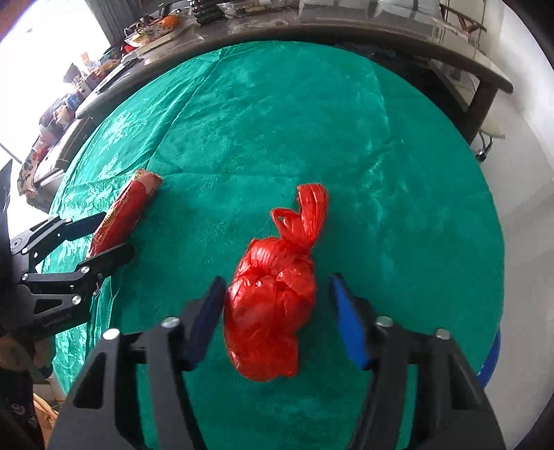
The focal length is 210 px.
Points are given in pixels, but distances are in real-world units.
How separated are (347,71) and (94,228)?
0.355 m

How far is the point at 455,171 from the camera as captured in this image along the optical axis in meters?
0.140

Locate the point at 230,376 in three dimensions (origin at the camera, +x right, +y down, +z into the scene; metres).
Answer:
(-0.030, 0.096, 0.114)

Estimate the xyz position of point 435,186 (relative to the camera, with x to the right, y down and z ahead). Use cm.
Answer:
(13.3, -3.6, 13.9)

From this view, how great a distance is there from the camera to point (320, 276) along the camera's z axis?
13.1 cm

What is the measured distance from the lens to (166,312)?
0.136 m

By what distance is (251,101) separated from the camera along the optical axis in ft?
0.690

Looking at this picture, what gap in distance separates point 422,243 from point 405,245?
0.59 inches

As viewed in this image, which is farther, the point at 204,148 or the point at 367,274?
the point at 204,148

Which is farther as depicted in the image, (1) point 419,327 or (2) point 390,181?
(2) point 390,181

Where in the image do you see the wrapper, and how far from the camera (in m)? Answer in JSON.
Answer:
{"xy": [128, 204], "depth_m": 0.154}

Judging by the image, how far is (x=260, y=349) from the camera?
0.307ft

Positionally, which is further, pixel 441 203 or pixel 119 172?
pixel 119 172

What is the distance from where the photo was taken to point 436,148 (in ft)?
0.497

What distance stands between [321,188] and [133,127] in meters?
0.303

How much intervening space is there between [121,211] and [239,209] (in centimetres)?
10.8

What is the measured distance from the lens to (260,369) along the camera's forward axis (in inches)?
3.61

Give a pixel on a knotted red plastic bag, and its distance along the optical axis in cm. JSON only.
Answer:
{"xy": [274, 301], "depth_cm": 9.9}

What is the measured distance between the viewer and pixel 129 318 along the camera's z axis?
0.138 m
